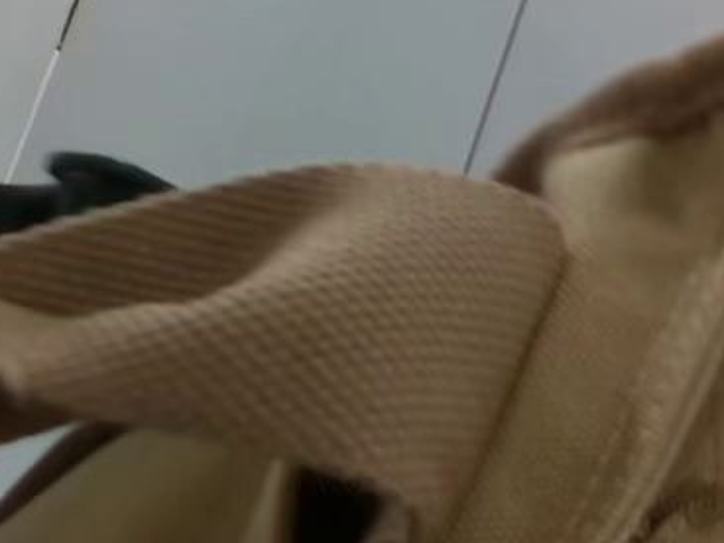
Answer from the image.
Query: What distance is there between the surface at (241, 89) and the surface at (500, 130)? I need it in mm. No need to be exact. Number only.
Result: 218
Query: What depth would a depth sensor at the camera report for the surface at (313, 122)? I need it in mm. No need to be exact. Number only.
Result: 807
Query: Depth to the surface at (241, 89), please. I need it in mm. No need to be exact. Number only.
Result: 855
